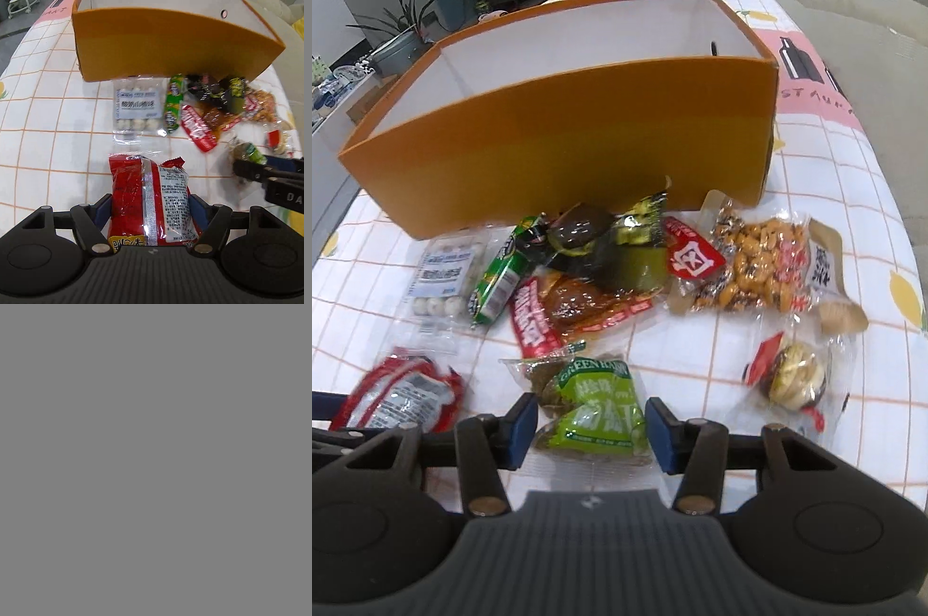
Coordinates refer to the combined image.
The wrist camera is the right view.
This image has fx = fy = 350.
The surface at (874, 385) and the green sachet near (599, 408) differ in depth, and the closer of them is the green sachet near (599, 408).
In camera coordinates, the peanut bag near (754, 266) has a depth of 19.0 centimeters.
Behind the surface at (760, 145), at a greater camera distance, sits the surface at (499, 188), by 4.0 centimeters.
